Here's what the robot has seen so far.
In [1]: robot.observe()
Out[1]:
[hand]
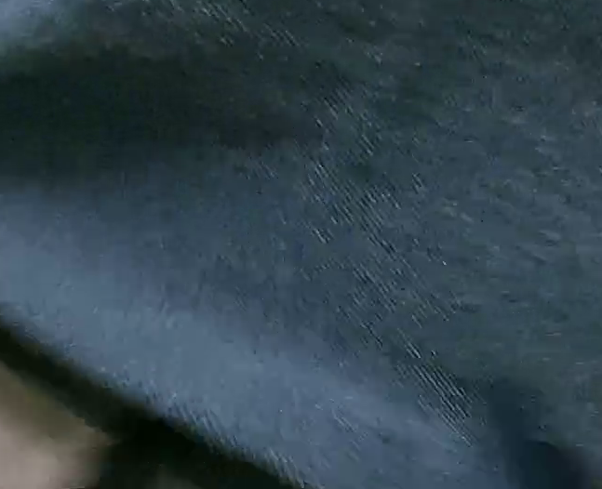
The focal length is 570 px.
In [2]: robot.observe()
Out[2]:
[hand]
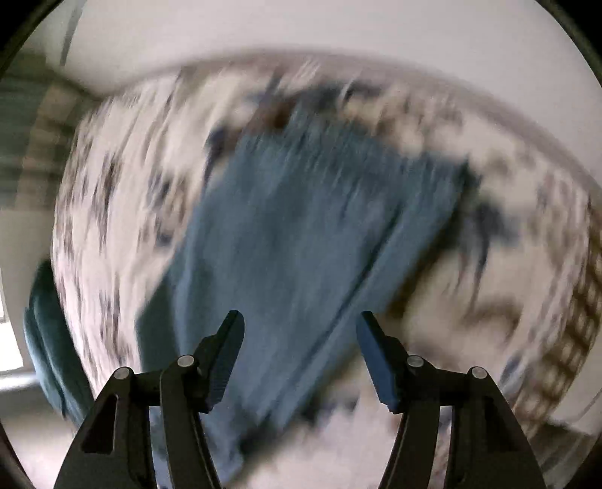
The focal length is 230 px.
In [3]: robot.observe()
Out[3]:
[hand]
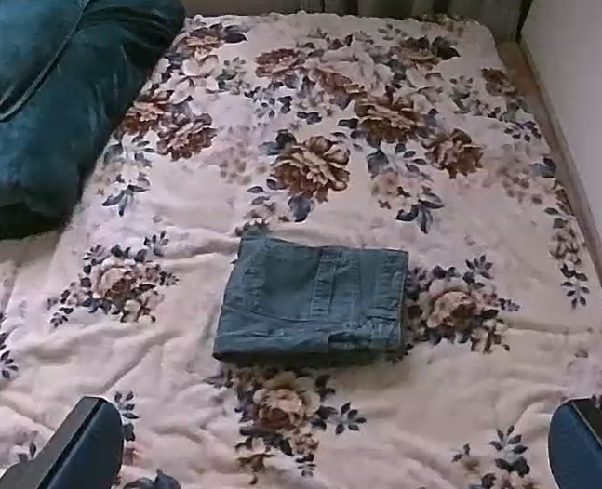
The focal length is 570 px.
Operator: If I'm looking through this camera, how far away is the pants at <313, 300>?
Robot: 0.936 m.
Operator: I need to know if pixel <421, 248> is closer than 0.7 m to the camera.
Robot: No.
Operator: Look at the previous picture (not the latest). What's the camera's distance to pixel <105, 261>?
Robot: 0.345 m.
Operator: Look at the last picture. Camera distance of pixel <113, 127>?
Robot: 1.310 m.
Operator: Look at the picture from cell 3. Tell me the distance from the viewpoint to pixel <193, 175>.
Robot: 1.196 m.
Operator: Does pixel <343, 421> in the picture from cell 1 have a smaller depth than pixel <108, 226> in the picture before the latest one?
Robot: Yes.
